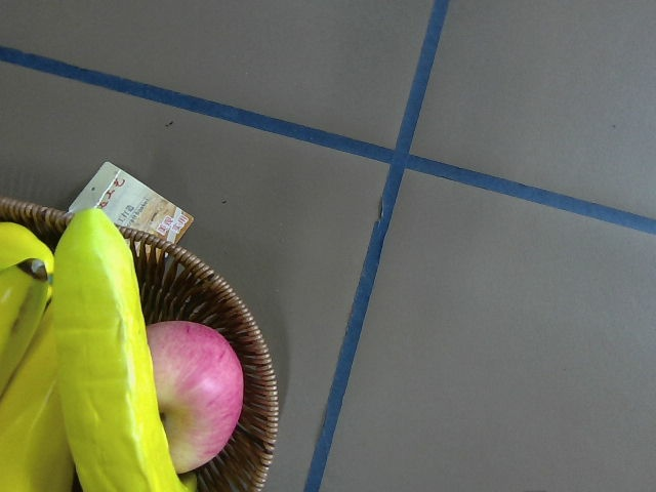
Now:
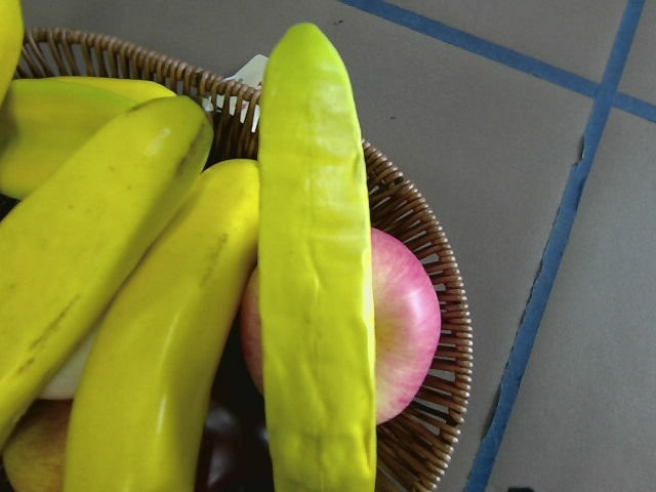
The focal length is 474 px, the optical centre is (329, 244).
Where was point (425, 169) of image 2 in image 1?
[254, 242]
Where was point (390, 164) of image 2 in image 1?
[202, 265]
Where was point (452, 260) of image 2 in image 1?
[257, 333]
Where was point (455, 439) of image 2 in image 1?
[269, 462]
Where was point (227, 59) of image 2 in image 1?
[80, 169]
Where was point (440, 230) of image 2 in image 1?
[246, 311]
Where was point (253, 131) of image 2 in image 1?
hidden
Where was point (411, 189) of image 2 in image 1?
[220, 282]
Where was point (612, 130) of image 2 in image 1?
[406, 190]
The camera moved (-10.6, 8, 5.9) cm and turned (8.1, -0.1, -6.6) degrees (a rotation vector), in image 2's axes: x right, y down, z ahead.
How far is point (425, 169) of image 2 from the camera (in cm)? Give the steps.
Match in image 1: (254, 242)
Lens distortion: small
Corrected for the turn = (254, 242) rotated by (-8.1, 0.1, 6.6) degrees = (251, 301)
Parallax in x = 251 - 425 = -174 px
Pixels from centre = 251 - 329 = -78 px
Depth = (focal length * move right - pixels from centre * move ahead) / parallax = (474 * (-10.6) - (-78) * 5.9) / (-174) = (-5024.4 - (-460.2)) / (-174) = -4564.2 / (-174) = 26.2 cm
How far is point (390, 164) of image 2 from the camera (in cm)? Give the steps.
Match in image 1: (202, 265)
Lens distortion: small
Corrected for the turn = (202, 265) rotated by (-8.1, 0.1, 6.6) degrees = (196, 318)
Parallax in x = 196 - 390 = -194 px
Pixels from centre = 196 - 329 = -133 px
Depth = (focal length * move right - pixels from centre * move ahead) / parallax = (474 * (-10.6) - (-133) * 5.9) / (-194) = (-5024.4 - (-784.7)) / (-194) = -4239.7 / (-194) = 21.9 cm
